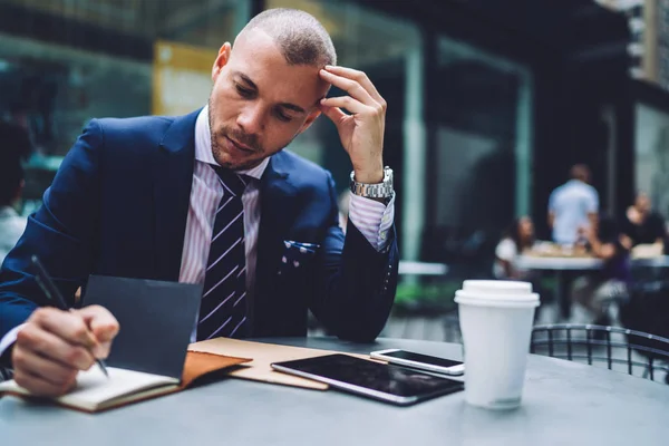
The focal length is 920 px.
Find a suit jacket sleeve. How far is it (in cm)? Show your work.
Pixel: (355, 280)
Opposite edges: (328, 175), (359, 340)
Span in pixels = sqrt((359 - 328)**2 + (340 - 175)**2) = 168 px
Physical span ~ 26.3 cm
Distance = focal length * physical span / span in pixels = 920 * 26.3 / 168 = 144.0 cm
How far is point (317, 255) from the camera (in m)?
1.586
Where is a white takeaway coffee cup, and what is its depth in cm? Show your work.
Pixel: (495, 340)
Opposite edges: (494, 408), (497, 281)
Span in pixels = sqrt((497 - 494)**2 + (408 - 281)**2) = 127 px
Physical span ~ 13.6 cm
Distance = focal length * physical span / span in pixels = 920 * 13.6 / 127 = 98.5 cm
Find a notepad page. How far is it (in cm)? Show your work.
Pixel: (110, 386)
Opposite edges: (58, 398), (177, 379)
Span in pixels = sqrt((177 - 58)**2 + (398 - 379)**2) = 121 px
Physical span ~ 13.0 cm
Distance = focal length * physical span / span in pixels = 920 * 13.0 / 121 = 98.8 cm
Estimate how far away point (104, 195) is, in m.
1.418
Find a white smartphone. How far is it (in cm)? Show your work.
Pixel: (419, 361)
Opposite edges: (369, 354), (464, 369)
Span in pixels = sqrt((464 - 369)**2 + (369 - 354)**2) = 96 px
Physical span ~ 12.2 cm
Distance = focal length * physical span / span in pixels = 920 * 12.2 / 96 = 116.9 cm
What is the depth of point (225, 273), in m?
1.452
